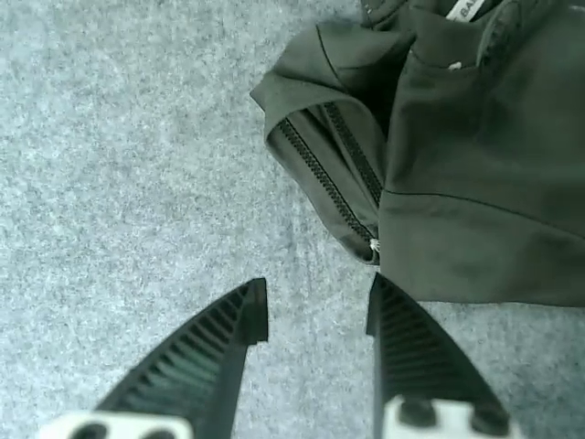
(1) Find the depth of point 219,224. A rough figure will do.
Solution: ~9 in
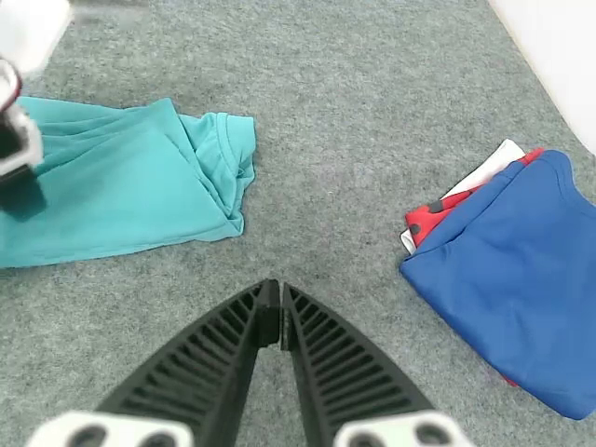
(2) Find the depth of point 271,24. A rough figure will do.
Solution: ~16 in
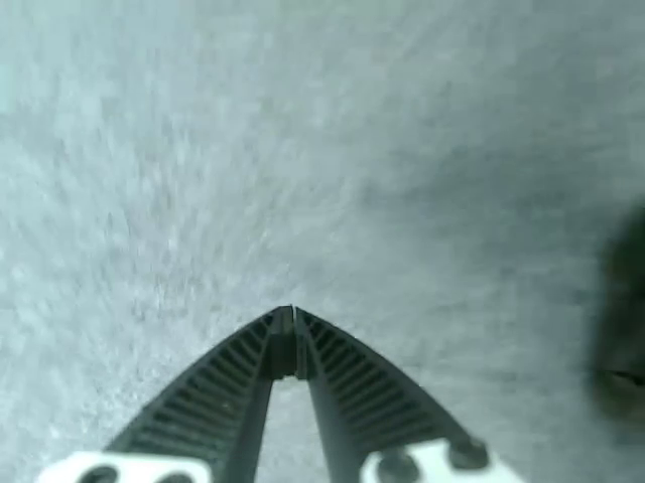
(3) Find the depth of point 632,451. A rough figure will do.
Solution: ~9 in
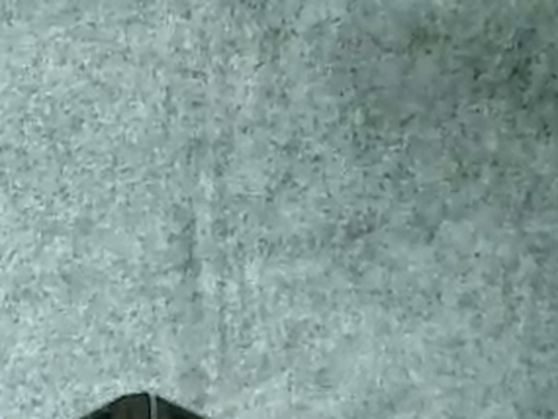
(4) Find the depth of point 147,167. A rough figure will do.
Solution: ~9 in
